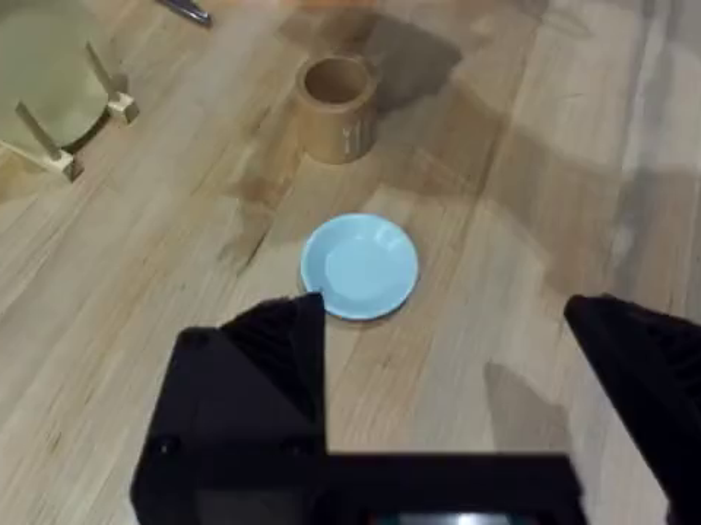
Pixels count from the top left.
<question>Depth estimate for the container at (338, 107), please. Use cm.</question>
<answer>~36.1 centimetres</answer>
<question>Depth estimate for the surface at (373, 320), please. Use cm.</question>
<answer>~35.0 centimetres</answer>
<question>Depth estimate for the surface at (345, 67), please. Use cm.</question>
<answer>~38.5 centimetres</answer>
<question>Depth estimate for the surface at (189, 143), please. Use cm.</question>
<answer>~41.7 centimetres</answer>
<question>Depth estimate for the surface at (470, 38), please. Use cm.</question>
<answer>~47.1 centimetres</answer>
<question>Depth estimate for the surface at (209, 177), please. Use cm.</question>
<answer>~40.2 centimetres</answer>
